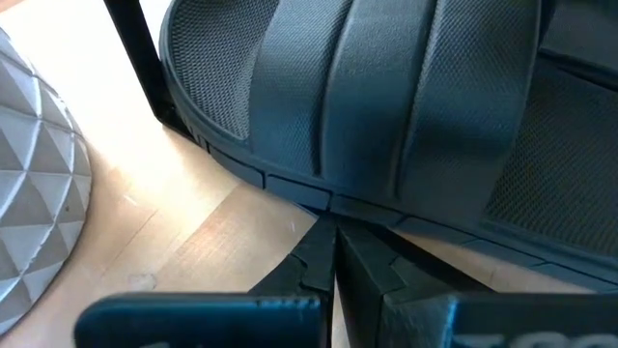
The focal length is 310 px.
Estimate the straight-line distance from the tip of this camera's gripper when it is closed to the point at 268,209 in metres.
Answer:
0.029

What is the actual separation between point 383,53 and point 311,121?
0.025m

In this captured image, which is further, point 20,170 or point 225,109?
point 225,109

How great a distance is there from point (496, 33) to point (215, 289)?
4.28 inches

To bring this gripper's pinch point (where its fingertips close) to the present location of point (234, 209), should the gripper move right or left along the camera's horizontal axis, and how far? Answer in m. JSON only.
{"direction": "left", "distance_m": 0.039}

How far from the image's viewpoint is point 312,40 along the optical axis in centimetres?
8.2

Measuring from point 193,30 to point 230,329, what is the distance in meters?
0.114

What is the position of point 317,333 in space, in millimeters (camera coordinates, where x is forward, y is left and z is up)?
(36, -1, -18)

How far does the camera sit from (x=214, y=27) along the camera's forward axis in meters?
0.120

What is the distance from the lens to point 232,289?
0.104 m

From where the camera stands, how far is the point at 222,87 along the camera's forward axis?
110mm

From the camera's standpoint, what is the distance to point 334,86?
81mm

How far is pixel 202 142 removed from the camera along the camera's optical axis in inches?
4.53

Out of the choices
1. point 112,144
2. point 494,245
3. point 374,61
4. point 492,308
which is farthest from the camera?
point 112,144

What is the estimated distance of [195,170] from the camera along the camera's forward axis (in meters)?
0.124

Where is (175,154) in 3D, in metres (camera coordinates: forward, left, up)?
(0.127, 0.055, 0.009)

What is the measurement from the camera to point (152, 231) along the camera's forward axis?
11.1cm

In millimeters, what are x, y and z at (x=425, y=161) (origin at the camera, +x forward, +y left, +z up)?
(83, -30, 4)

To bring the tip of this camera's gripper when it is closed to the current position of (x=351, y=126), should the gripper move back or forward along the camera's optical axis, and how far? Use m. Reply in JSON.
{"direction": "back", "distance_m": 0.026}

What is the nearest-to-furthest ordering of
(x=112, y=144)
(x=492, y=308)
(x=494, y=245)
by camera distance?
(x=492, y=308)
(x=494, y=245)
(x=112, y=144)

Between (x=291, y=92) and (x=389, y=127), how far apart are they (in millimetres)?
28

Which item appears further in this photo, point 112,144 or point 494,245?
point 112,144

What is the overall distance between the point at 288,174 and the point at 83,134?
9.3 cm

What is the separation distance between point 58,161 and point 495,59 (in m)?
0.125

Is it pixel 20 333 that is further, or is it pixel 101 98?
pixel 101 98

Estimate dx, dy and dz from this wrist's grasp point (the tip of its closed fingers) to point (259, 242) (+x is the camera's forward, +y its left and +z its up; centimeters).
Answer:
(0.3, 2.9, -0.4)

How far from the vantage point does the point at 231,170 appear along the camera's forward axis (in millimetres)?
114
